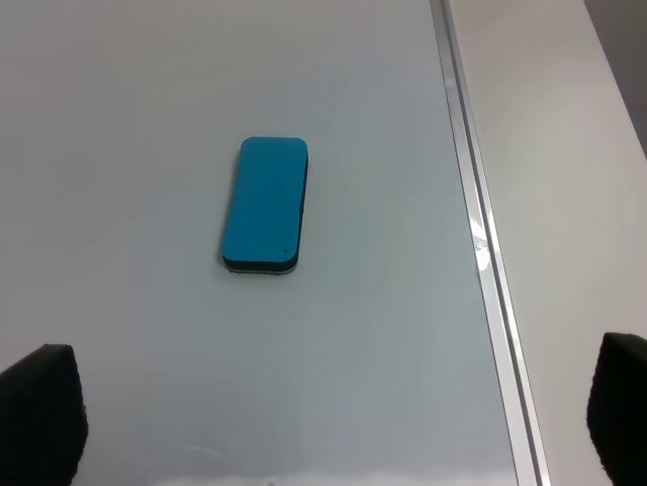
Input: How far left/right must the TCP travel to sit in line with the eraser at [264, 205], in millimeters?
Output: 36 to the left
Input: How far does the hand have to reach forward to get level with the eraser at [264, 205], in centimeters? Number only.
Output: 30.7
